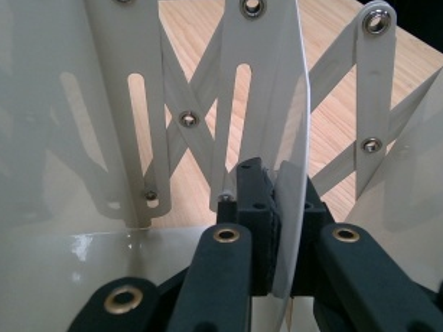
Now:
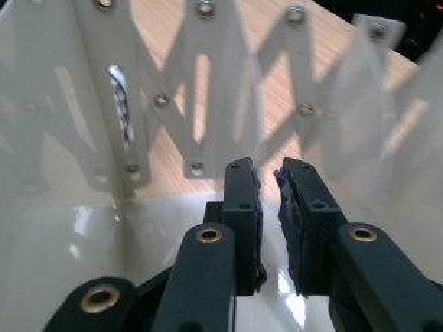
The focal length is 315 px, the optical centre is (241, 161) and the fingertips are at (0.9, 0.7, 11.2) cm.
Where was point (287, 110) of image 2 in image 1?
[347, 144]
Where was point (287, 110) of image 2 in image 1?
[347, 144]
